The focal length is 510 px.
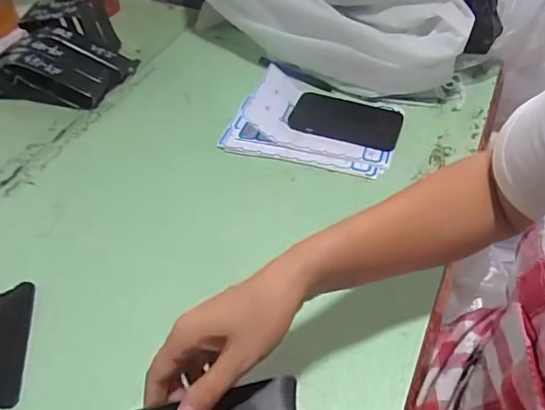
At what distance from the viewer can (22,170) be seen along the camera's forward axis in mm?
677

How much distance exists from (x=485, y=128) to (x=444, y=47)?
0.127 m

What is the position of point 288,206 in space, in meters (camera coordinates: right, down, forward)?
(0.021, 0.000, 0.601)

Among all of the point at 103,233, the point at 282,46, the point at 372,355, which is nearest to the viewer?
the point at 372,355

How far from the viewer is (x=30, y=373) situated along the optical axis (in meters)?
0.498

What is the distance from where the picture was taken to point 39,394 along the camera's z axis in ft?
1.597

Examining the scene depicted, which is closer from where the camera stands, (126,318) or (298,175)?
(126,318)

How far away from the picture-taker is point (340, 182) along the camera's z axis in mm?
613

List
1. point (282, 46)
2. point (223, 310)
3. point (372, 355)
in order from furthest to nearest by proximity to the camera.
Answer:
point (282, 46) > point (372, 355) > point (223, 310)

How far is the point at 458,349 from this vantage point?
467 millimetres

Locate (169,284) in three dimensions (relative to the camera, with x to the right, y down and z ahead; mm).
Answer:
(-103, 80, 551)

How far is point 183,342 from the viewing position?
368 millimetres

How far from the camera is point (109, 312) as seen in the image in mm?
532

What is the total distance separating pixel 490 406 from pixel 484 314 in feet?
0.665

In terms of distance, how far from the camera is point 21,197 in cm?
64.2

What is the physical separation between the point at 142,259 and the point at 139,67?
37.0 centimetres

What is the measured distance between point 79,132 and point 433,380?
1.772 ft

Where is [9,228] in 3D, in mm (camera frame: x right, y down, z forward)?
(-288, 24, 610)

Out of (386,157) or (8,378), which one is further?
(386,157)

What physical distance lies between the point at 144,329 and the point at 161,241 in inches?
3.87

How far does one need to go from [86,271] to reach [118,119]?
0.243 meters

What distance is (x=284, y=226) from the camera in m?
0.592

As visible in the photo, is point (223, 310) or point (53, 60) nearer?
point (223, 310)
